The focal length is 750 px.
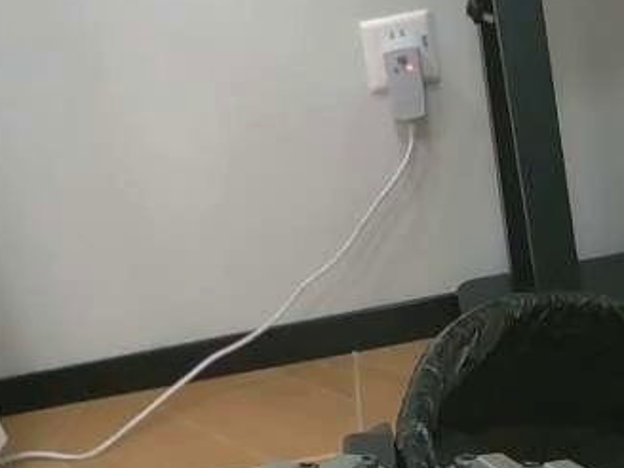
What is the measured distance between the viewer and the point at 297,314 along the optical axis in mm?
1042

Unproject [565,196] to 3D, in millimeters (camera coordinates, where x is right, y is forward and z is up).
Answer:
(230, 665, 33)

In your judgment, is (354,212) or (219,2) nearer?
(219,2)

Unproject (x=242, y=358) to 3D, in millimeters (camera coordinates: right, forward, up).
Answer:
(-96, 1058, -176)

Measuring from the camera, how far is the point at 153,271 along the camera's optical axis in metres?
1.027

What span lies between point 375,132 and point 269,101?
137mm

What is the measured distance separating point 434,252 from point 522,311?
747 millimetres

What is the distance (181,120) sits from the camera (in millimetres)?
955

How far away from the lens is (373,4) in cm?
89.8

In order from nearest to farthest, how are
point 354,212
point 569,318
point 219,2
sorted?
1. point 569,318
2. point 219,2
3. point 354,212

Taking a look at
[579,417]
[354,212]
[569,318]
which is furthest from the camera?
[354,212]

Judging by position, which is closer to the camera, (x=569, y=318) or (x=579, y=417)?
(x=569, y=318)

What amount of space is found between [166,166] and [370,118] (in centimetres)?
26.5

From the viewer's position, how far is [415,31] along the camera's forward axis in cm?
89.6

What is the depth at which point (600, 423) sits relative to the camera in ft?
0.959

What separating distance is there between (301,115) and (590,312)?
0.714 m

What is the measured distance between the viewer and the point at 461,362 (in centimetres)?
24.5

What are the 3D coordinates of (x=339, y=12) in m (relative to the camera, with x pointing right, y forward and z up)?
(0.034, 0.902, 0.261)

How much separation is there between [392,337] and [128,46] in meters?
0.507

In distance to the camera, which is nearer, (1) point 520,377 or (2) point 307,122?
(1) point 520,377

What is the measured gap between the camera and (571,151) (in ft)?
3.106

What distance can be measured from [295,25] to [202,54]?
11.7 cm

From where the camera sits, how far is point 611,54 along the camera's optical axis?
906mm
